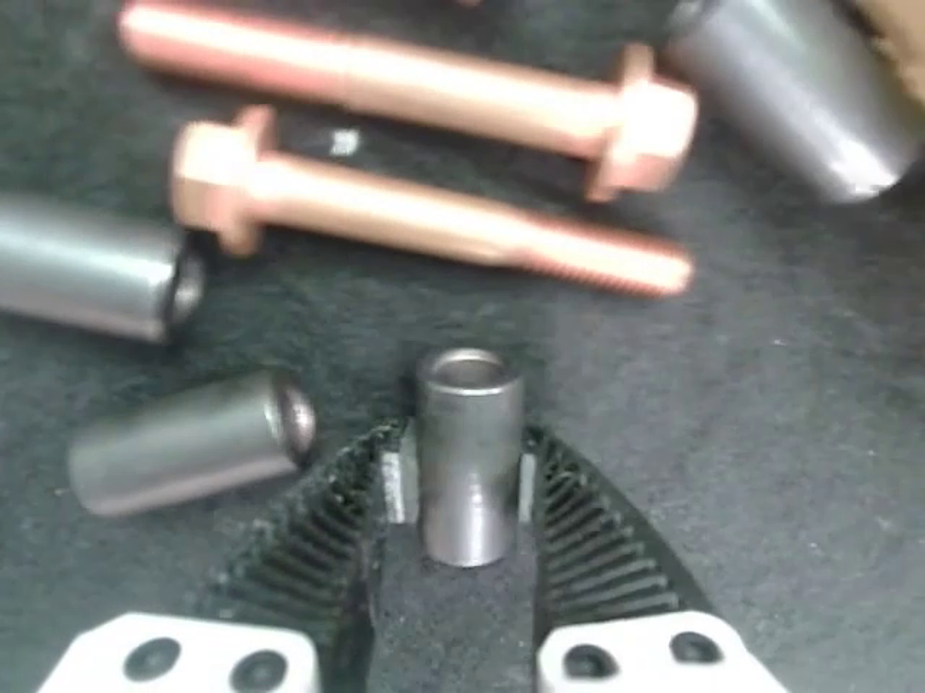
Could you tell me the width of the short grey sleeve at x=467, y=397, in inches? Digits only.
0.7
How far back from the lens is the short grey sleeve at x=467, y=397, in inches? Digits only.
4.4
